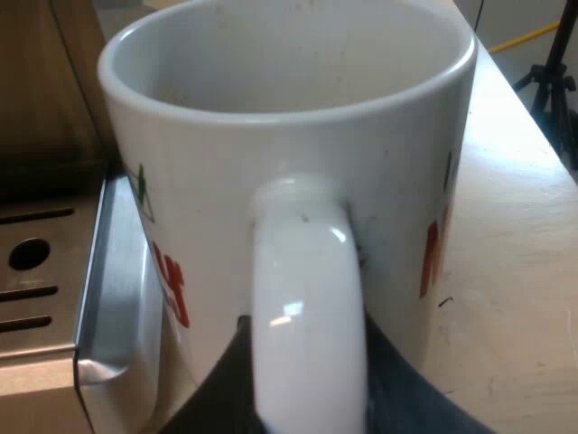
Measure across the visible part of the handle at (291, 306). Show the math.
True span: about 1.8 cm
Opposite edges: (251, 306), (362, 306)
Apparent span = 362 - 251 = 111 px
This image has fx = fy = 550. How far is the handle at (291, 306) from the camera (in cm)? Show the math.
Distance from the camera = focal length * true span / apparent span = 550 * 1.8 / 111 = 8.9 cm
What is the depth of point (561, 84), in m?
1.03
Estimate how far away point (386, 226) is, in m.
0.13
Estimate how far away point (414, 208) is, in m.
0.13
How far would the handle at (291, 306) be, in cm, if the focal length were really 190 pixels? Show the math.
Distance from the camera = focal length * true span / apparent span = 190 * 1.8 / 111 = 3.1 cm
